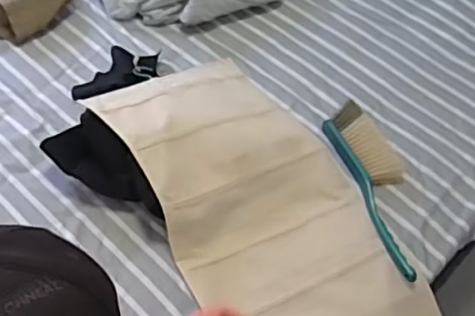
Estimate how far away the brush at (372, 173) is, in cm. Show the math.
Edge pixels: (330, 117), (417, 279)
Actual size parallel to the image plane: about 34.6 cm
Size in pixels = sqrt((417 - 330)^2 + (279 - 117)^2) = 184 px
Focal length: about 610 px
Distance = focal length * actual size / size in pixels = 610 * 34.6 / 184 = 114.7 cm
